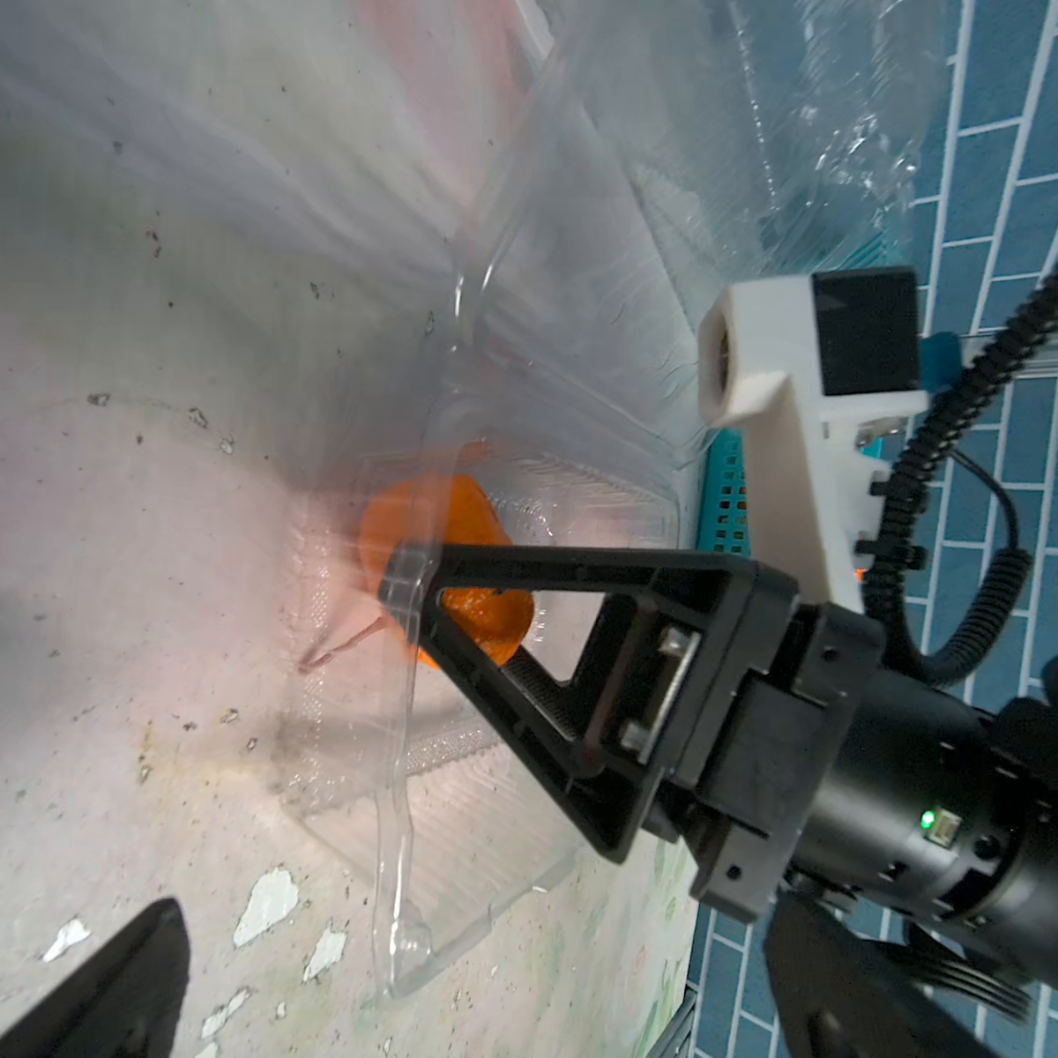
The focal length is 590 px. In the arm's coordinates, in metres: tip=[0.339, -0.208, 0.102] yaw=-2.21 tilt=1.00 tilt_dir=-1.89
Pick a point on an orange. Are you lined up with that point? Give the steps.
Orange: pixel (494, 614)
Spot straight below the gripper: (181, 743)
Gap right in the picture ~ 0.070 m
Gap up in the picture ~ 0.020 m
Picture right, in the arm's axes = (cos(yaw), sin(yaw)) = (cos(-2.21), sin(-2.21)) = (-0.597, -0.803)
Picture up, in the arm's axes = (-sin(yaw), cos(yaw)) = (0.803, -0.597)
Move = gap right * picture right + gap up * picture up = 0.070 * (-0.597, -0.803) + 0.020 * (0.803, -0.597) = (-0.026, -0.068) m
Target = tip + move = (0.339, -0.208) + (-0.026, -0.068) = (0.313, -0.276) m
Length of the move = sqrt((-0.026)**2 + (-0.068)**2) = 0.073 m
Lined up (within 0.02 m)? 0.073 >= 0.02, so no
